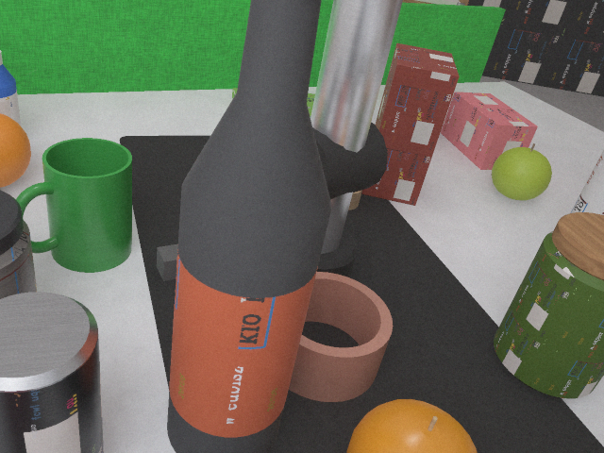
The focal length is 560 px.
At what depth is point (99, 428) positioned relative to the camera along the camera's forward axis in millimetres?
304

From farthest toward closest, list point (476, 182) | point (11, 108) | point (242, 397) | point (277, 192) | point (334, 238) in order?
point (476, 182) > point (11, 108) > point (334, 238) > point (242, 397) > point (277, 192)

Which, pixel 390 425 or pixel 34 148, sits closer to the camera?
pixel 390 425

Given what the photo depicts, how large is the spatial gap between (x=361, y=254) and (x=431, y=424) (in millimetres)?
277

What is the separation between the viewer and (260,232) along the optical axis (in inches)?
9.75

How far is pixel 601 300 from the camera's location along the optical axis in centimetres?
40.1

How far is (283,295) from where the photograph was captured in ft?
0.90

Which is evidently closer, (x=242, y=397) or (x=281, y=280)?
(x=281, y=280)

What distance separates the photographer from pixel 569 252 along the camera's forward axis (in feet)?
1.34

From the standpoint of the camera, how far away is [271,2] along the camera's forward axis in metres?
0.22

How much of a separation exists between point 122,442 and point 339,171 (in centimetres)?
25.3

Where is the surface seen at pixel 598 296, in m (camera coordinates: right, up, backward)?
(0.205, -0.049, -0.401)

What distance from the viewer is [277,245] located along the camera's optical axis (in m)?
0.25

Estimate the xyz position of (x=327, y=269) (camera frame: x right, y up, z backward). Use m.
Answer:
(0.023, -0.038, -0.497)

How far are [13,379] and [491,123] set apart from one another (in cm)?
70.3

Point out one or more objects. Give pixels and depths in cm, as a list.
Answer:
- cube [167,261]: 48.0 cm
- jar [579,304]: 41.0 cm
- box [412,119]: 62.9 cm

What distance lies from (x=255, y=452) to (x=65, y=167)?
302 millimetres

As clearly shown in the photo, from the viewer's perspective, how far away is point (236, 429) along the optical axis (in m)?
0.32
